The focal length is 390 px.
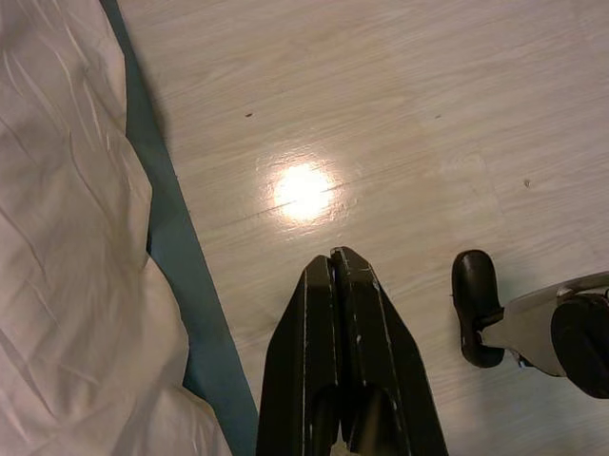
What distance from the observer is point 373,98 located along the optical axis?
0.669m

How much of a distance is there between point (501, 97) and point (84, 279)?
685mm

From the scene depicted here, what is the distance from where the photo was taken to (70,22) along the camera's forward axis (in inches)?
15.19

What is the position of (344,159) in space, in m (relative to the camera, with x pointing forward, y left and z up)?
(0.664, -0.066, 0.114)

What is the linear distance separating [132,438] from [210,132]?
514 mm

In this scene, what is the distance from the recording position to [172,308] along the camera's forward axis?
16.49 inches

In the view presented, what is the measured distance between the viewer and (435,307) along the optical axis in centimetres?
65.2

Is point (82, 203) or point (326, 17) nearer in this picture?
point (82, 203)

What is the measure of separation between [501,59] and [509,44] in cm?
3.0

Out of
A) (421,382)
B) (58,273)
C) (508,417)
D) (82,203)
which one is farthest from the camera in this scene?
(508,417)

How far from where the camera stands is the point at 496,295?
62.7 cm

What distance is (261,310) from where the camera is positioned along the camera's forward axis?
65.8cm

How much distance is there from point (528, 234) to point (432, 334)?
0.783ft

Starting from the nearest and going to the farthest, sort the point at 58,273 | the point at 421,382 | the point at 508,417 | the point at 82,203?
the point at 421,382 → the point at 58,273 → the point at 82,203 → the point at 508,417

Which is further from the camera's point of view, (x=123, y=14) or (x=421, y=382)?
(x=123, y=14)

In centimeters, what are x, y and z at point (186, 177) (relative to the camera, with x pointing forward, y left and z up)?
(67.0, 20.8, 8.4)

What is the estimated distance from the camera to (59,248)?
275 millimetres

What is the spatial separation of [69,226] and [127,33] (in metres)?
0.531

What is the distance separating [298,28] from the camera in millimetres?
680

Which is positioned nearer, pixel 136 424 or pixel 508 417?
pixel 136 424

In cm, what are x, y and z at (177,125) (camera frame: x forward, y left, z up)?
(67.5, 22.5, 17.4)

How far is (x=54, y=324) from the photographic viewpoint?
24.5 centimetres

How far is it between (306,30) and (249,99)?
158 millimetres
